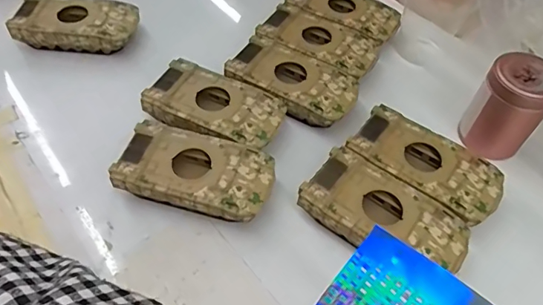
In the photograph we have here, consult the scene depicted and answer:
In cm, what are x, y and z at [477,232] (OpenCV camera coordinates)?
(13.3, 5.2, 29.3)

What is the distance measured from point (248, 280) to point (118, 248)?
0.268 ft

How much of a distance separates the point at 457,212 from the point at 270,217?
11.4cm

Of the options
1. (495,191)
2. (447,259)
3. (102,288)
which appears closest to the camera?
(102,288)

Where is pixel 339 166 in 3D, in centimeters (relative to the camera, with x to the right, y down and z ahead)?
(4.3, 0.9, 28.5)

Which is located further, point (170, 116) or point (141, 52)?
point (141, 52)

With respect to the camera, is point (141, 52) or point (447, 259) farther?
point (141, 52)

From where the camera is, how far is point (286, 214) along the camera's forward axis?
28.6 cm

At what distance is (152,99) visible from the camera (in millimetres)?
312

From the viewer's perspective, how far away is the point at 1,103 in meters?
0.34

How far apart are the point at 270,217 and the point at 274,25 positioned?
173 millimetres

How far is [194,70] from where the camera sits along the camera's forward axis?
1.096 feet

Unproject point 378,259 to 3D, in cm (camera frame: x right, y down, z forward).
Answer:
(3.7, 3.7, 15.8)

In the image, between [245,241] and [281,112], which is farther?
[281,112]

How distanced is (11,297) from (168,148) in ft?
0.43

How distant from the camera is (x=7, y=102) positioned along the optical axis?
0.34 m

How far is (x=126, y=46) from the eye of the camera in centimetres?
36.7

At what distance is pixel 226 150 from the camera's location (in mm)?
289

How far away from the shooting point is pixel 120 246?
273mm

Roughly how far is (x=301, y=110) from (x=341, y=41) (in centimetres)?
8.0

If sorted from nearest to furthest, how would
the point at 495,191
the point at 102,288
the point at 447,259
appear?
1. the point at 102,288
2. the point at 447,259
3. the point at 495,191

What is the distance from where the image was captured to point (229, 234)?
28.0cm
